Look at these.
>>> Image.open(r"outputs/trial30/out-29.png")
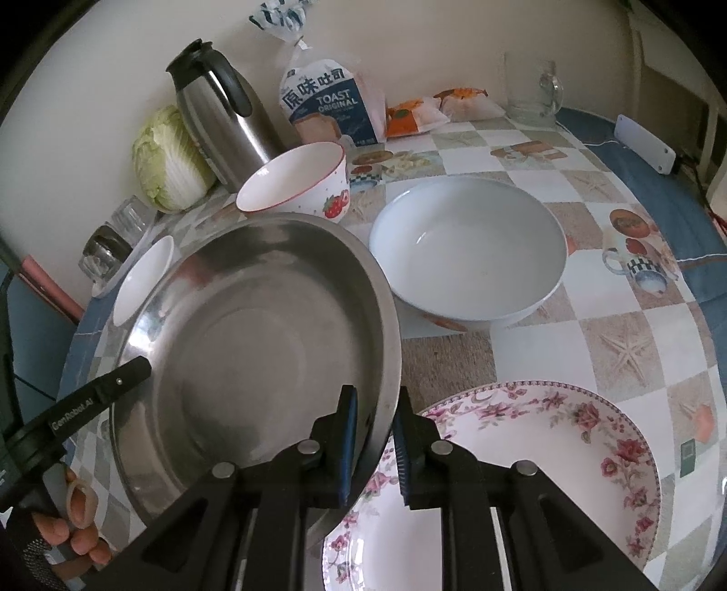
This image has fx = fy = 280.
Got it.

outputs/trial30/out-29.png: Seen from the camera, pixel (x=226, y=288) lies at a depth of eight inches.
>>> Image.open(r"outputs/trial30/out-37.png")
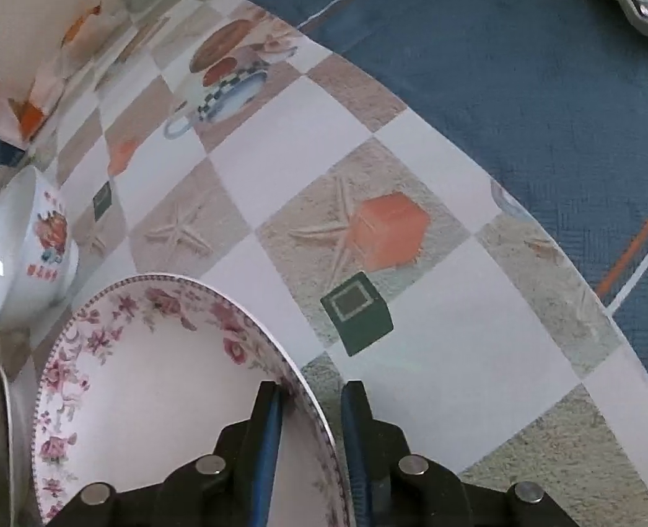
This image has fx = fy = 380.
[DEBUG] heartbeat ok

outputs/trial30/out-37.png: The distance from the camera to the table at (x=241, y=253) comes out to six inches.
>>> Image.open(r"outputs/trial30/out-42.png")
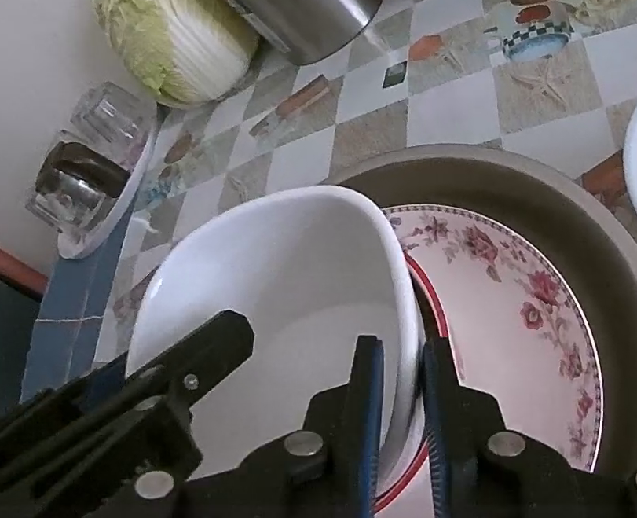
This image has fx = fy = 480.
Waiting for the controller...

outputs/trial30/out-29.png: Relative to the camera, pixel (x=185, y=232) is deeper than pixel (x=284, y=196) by four inches.
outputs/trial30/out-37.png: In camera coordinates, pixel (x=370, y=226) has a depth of six inches.
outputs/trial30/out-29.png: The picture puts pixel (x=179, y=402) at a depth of seven inches.
